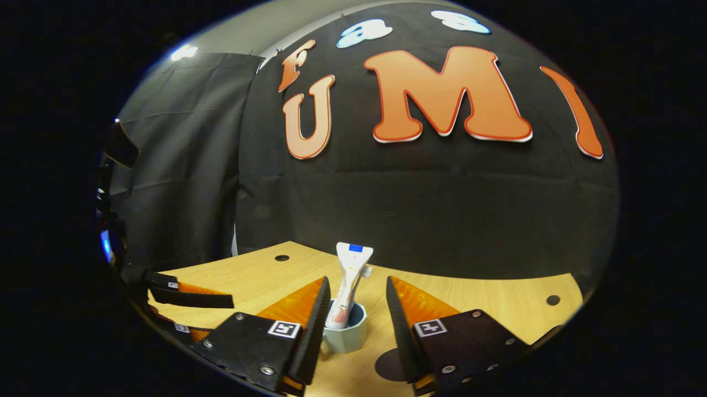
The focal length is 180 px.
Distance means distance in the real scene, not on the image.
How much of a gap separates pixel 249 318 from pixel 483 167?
40.8 cm

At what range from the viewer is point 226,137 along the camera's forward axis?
66.6cm

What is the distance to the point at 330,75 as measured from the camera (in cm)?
43.6

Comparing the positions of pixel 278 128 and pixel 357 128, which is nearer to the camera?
pixel 357 128

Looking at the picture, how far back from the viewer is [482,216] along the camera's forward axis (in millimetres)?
302

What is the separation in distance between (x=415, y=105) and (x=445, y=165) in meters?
0.170

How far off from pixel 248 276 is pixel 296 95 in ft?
2.438

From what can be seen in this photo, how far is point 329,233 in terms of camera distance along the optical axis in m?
0.585

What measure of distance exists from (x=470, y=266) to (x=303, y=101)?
781 mm

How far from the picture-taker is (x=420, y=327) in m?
0.061

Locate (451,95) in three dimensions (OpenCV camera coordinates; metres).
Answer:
(0.205, -0.260, 0.267)

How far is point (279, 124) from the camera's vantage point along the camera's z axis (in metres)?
0.649

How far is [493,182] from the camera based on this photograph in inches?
10.74

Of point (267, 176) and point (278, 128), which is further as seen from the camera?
point (267, 176)

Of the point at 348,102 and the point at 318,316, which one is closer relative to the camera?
the point at 318,316

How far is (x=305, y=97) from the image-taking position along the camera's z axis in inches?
20.64

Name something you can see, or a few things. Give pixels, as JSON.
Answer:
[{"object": "tube", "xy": [348, 286]}]

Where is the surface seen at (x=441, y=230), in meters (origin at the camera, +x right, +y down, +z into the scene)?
(0.195, 0.070, 0.366)
